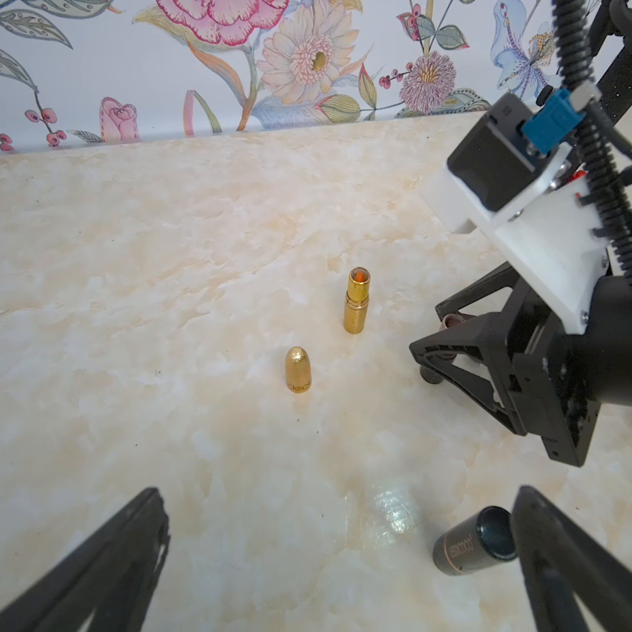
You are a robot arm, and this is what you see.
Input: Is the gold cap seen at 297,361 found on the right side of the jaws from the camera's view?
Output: No.
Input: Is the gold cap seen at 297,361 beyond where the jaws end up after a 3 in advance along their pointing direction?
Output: Yes.
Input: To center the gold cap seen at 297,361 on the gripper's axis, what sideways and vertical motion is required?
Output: 1.2 in to the left and 2.1 in down.
